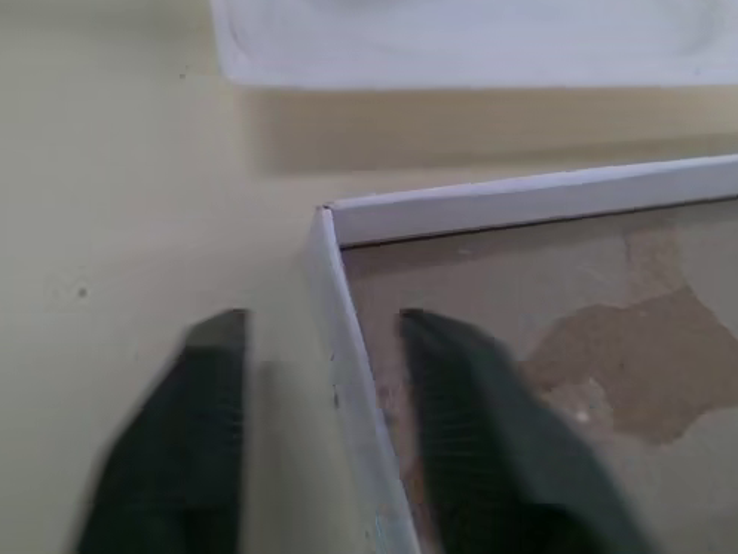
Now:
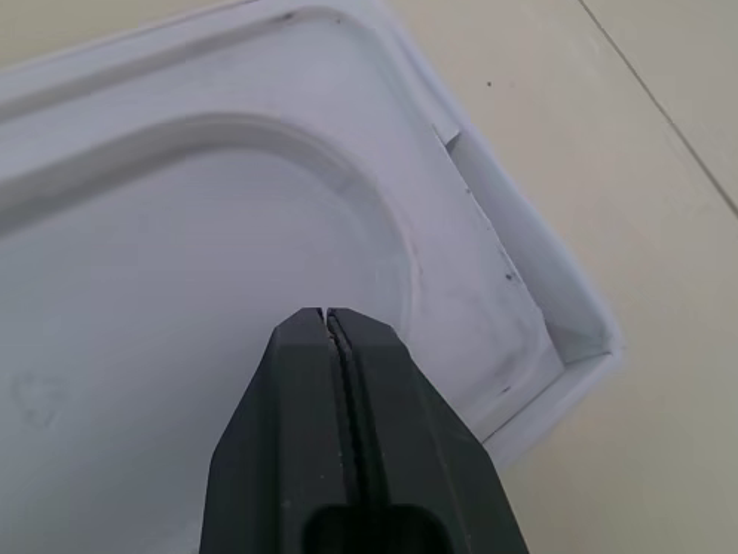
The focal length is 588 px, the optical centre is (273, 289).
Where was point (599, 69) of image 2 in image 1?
out of view
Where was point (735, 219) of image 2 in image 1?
out of view
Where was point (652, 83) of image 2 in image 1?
out of view
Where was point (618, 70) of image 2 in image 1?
out of view
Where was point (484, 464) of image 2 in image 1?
on the gripper
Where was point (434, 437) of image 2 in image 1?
on the gripper
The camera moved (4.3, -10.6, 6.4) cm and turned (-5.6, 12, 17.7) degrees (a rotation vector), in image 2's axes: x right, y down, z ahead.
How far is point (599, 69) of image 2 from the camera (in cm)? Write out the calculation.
Match in image 1: out of view, so can't triangulate
Estimated depth ≈ 18.2 cm
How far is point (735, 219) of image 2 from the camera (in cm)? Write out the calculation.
Match in image 1: out of view, so can't triangulate
Estimated depth ≈ 17.5 cm
